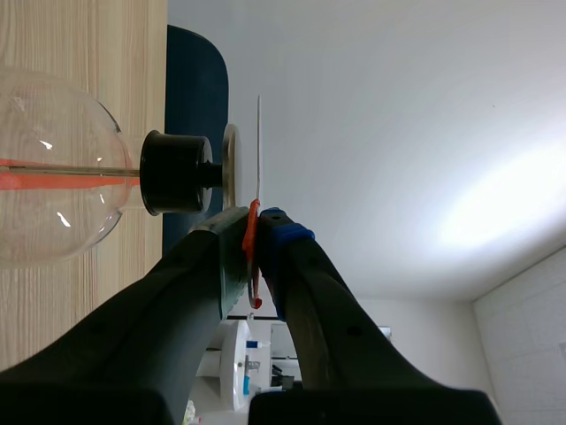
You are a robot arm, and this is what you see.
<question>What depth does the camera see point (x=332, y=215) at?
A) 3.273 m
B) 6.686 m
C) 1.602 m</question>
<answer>C) 1.602 m</answer>
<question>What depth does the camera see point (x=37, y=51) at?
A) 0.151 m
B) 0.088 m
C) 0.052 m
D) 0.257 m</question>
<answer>D) 0.257 m</answer>
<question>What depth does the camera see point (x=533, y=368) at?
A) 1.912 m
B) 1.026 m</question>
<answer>A) 1.912 m</answer>
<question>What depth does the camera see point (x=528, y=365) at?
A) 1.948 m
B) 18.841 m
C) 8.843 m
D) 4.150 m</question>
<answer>A) 1.948 m</answer>
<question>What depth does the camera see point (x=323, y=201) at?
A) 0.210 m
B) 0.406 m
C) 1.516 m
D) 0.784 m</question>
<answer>C) 1.516 m</answer>
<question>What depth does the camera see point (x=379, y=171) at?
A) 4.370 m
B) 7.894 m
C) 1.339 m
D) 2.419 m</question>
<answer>C) 1.339 m</answer>
